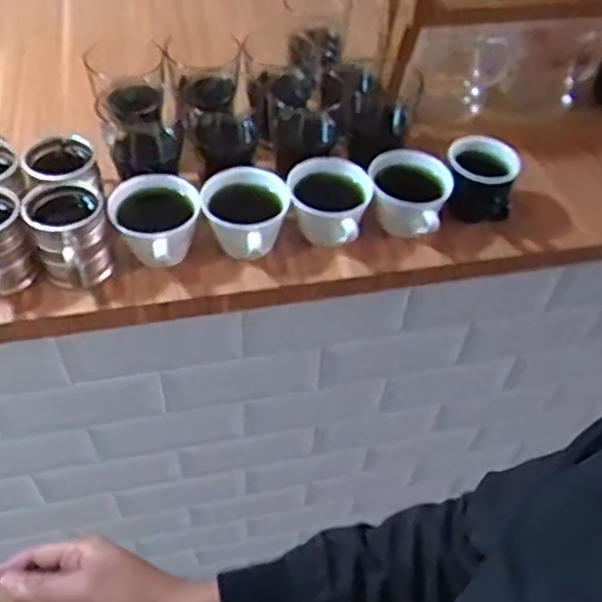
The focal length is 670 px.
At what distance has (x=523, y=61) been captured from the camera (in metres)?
0.907

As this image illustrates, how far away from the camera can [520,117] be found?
35.46 inches

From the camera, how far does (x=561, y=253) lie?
783 mm

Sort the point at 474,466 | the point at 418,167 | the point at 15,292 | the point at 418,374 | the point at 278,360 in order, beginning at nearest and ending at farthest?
the point at 15,292, the point at 418,167, the point at 278,360, the point at 418,374, the point at 474,466

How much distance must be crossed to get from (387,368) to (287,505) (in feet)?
1.384

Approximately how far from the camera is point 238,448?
1.007 m

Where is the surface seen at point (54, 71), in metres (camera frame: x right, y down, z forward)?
(-0.357, -0.332, 0.966)

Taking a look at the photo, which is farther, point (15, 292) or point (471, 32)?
point (471, 32)

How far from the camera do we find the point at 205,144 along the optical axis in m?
0.749

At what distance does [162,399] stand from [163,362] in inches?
3.21

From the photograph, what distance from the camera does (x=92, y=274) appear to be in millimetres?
685

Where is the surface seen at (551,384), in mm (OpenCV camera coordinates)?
(388, 130, 1033)

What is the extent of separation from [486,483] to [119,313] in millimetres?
401

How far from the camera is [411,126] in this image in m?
0.852

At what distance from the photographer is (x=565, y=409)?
3.534 ft

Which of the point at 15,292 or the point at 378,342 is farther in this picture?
the point at 378,342

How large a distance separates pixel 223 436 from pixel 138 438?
4.86 inches

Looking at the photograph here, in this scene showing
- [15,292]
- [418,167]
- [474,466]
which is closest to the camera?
[15,292]

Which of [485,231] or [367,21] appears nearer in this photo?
[485,231]

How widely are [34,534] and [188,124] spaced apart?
2.331ft

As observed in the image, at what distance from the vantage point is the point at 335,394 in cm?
94.7

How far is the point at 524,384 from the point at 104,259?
662 mm

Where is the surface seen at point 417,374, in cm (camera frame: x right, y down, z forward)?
(16.7, 10.6, 96.0)
